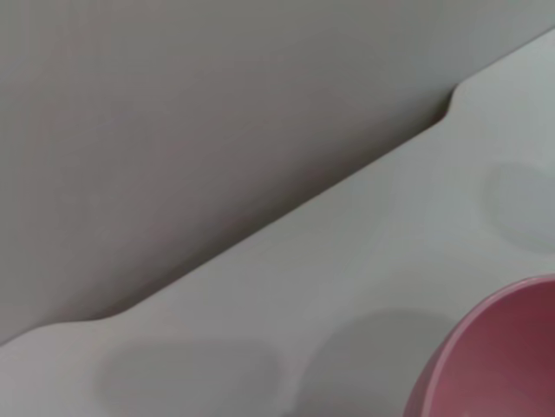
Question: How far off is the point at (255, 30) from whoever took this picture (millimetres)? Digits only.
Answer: 285

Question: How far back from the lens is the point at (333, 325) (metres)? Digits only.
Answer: 0.332

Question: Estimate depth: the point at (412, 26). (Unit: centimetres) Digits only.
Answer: 37.5

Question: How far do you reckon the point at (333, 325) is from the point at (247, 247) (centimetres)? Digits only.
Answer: 8.2

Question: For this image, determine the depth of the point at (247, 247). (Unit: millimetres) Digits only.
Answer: 371

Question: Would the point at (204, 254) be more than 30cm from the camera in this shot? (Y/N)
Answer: Y

